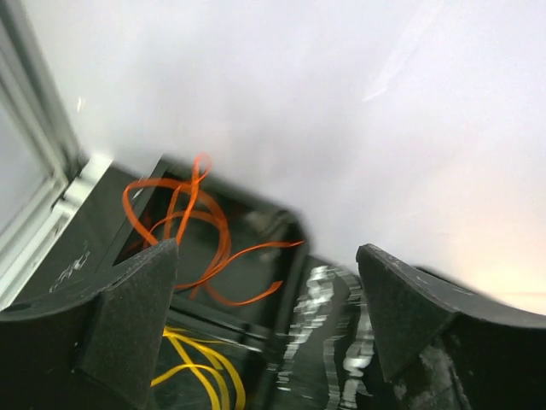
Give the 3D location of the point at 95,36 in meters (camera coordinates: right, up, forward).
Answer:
(-0.117, 0.112, 0.215)

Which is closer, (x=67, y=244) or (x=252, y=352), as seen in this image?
(x=252, y=352)

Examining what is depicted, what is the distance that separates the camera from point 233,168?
0.981 ft

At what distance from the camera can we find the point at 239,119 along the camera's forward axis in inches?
9.51

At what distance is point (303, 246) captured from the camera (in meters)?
0.347

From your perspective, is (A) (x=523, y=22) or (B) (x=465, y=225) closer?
(A) (x=523, y=22)

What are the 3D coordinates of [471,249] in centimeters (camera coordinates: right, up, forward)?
(17.7, -3.7, 29.6)

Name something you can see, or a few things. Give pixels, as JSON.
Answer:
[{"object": "yellow cable", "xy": [195, 371]}, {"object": "orange cable", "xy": [187, 213]}]

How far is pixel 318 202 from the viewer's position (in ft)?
0.998

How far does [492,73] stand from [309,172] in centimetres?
14.0

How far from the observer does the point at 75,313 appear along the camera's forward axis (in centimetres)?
7.0

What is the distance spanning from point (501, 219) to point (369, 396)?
0.226 m

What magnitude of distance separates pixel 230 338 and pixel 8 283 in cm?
22.8

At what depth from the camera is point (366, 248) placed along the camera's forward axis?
14.4 centimetres

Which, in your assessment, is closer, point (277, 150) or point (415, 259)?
point (277, 150)

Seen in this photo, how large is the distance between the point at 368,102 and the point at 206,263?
234mm

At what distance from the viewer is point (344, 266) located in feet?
1.324

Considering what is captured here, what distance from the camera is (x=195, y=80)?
0.221 metres
